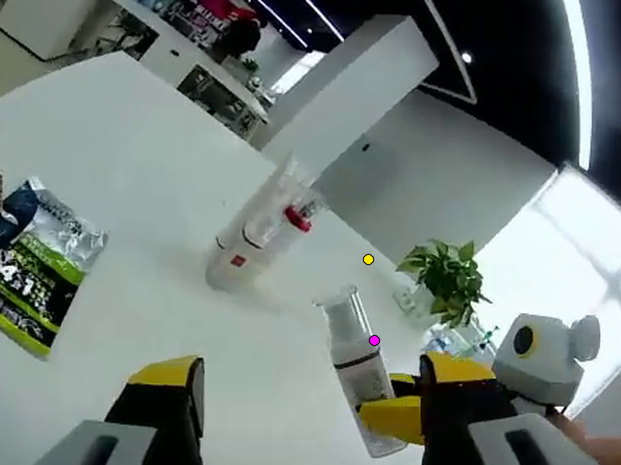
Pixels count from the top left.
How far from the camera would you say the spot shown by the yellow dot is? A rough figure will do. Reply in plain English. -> The spot shown by the yellow dot is at a depth of 125 centimetres.
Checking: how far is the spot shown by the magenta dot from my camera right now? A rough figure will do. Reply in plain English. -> The estimated depth of the spot shown by the magenta dot from the camera is 16 centimetres.
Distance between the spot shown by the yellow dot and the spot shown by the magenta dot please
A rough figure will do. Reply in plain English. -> Going straight from the spot shown by the yellow dot to the spot shown by the magenta dot covers 112 centimetres.
